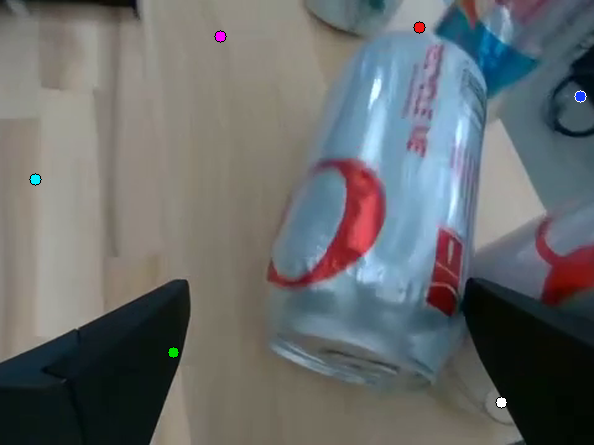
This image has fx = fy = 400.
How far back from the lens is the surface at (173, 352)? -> 9.4 cm
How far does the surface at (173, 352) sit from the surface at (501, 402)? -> 12.2 cm
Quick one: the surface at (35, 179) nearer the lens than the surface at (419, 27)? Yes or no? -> No
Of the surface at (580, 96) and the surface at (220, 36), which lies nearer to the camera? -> The surface at (220, 36)
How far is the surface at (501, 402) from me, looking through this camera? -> 14.7 cm
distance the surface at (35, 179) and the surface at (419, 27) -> 29.4 cm
